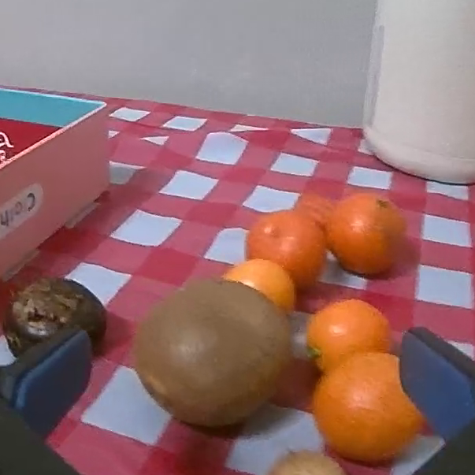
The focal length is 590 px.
Grasp planning: width of the kiwi seen at (213, 346)?

5.2 cm

Kindly provide the distance between the kiwi seen at (213, 346) and the dark brown round fruit seen at (42, 307).

7.5 cm

Guess how far the dark brown round fruit seen at (42, 307) is from the lens.

21.7 cm

